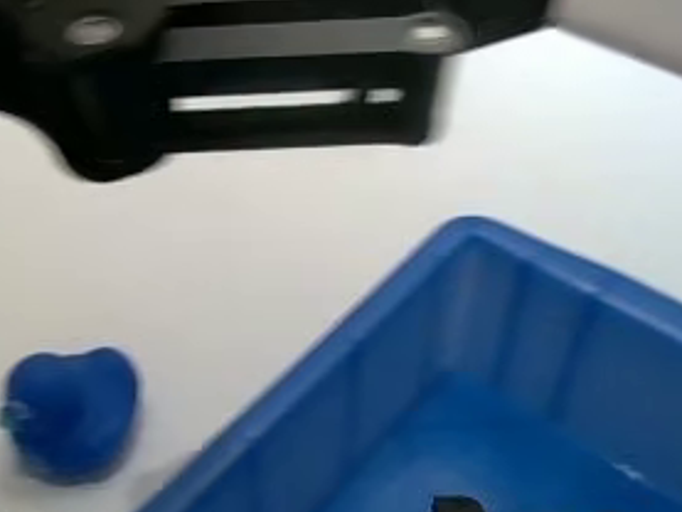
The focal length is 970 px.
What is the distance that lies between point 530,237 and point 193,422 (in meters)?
0.141

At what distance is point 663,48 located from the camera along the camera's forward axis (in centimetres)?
53.7

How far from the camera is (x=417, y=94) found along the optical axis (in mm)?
134

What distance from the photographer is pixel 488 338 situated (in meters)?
0.351

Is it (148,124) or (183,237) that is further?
(183,237)

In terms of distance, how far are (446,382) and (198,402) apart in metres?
0.094

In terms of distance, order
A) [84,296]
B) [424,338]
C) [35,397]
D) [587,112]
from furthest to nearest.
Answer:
[587,112]
[84,296]
[424,338]
[35,397]

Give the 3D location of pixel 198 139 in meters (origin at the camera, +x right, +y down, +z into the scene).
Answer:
(-0.020, -0.016, 0.135)

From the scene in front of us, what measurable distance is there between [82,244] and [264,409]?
19.1 cm

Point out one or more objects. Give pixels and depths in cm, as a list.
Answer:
- box [301,454]: 29.5 cm

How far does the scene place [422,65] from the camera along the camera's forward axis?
5.09 inches

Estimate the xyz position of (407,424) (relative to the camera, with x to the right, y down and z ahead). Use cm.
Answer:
(2.3, 6.1, 35.2)

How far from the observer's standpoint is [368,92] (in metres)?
0.134

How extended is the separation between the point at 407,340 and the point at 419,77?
203 millimetres

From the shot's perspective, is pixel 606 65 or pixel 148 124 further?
pixel 606 65

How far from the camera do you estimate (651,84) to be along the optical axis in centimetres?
52.0

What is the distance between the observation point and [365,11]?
131mm

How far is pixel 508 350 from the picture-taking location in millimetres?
348
